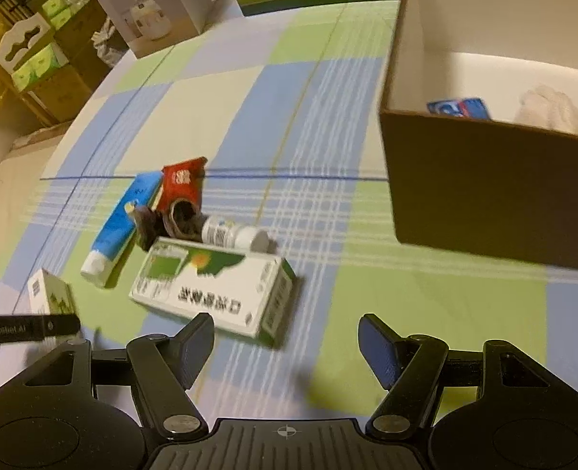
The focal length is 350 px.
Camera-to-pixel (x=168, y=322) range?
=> 26cm.
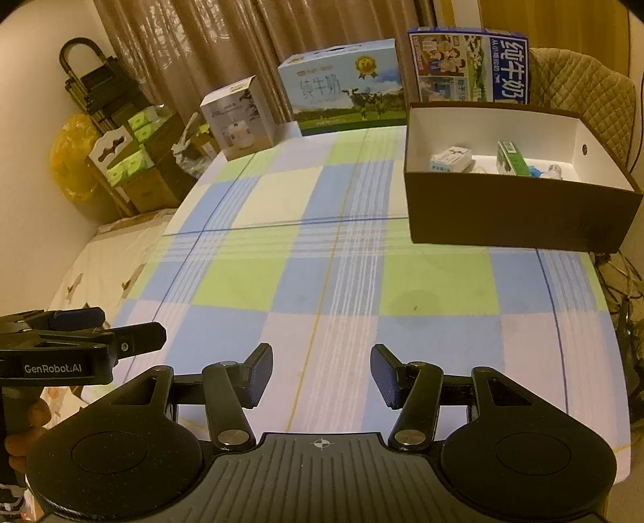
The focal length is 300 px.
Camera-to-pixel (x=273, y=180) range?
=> 62cm.
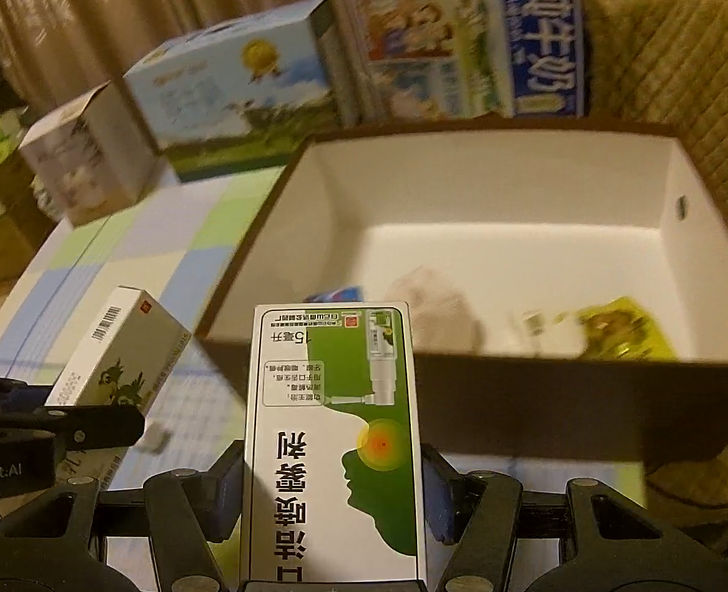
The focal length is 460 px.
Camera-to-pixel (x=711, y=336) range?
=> 27cm.
